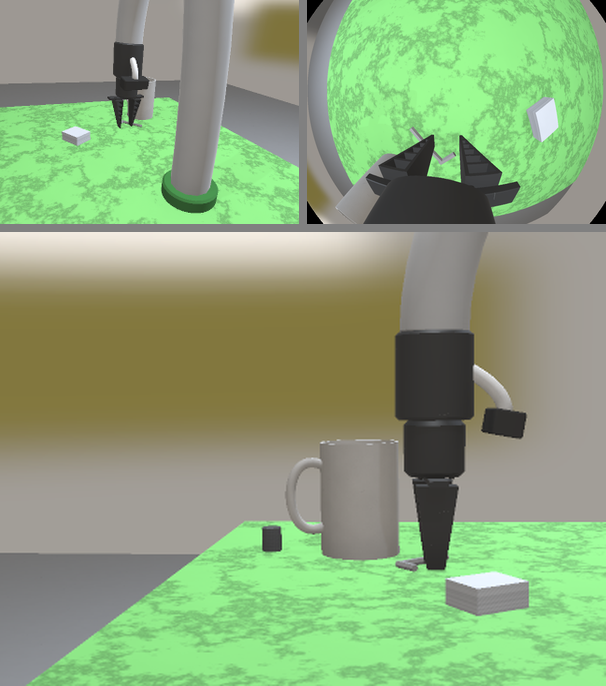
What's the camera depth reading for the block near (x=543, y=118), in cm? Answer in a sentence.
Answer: In this image, the depth of the block near (x=543, y=118) is roughly 10.5 centimeters.
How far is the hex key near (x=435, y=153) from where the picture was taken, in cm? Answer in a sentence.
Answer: The range from the camera to the hex key near (x=435, y=153) is 12.7 centimeters.
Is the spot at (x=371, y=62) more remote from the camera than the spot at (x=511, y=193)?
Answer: Yes.
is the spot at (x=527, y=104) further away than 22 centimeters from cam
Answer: No.
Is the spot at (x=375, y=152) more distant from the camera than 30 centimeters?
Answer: No.
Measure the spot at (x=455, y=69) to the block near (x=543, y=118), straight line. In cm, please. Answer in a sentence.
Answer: The spot at (x=455, y=69) and the block near (x=543, y=118) sit about 12.3 centimeters from each other.
